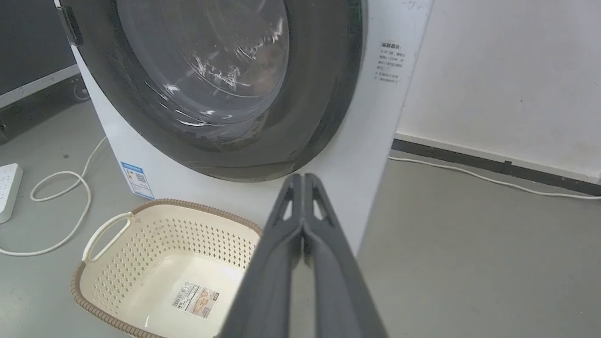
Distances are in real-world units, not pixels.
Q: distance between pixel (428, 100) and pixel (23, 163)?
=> About 52.1 in, straight-line.
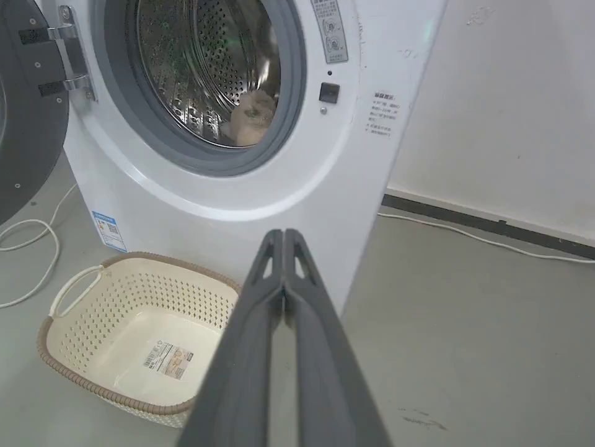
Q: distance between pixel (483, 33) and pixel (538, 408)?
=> About 31.2 in, straight-line.
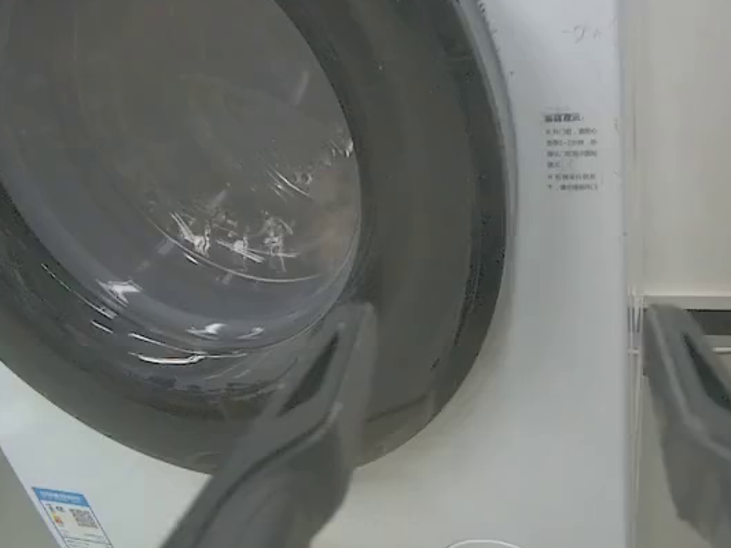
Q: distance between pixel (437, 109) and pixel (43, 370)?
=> About 16.1 in, straight-line.
